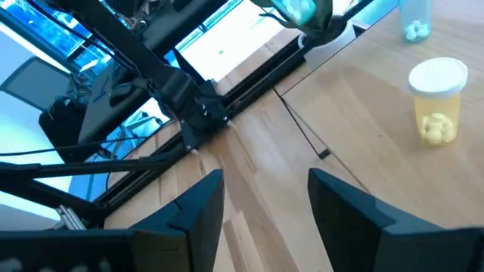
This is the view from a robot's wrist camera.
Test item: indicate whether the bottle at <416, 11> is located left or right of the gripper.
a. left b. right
b
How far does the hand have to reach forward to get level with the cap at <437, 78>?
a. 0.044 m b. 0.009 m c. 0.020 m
a
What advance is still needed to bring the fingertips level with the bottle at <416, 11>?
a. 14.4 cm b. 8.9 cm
a
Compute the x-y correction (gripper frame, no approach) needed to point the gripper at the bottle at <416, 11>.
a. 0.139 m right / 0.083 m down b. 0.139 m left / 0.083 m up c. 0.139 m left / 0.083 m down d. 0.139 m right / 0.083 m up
d
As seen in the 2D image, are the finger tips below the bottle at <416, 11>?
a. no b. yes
b
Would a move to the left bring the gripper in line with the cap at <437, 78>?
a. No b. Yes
a
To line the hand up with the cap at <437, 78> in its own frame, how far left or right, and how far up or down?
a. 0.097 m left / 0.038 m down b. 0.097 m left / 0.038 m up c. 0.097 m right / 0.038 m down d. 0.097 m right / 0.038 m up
d
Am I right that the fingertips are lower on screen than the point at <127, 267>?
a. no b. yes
a
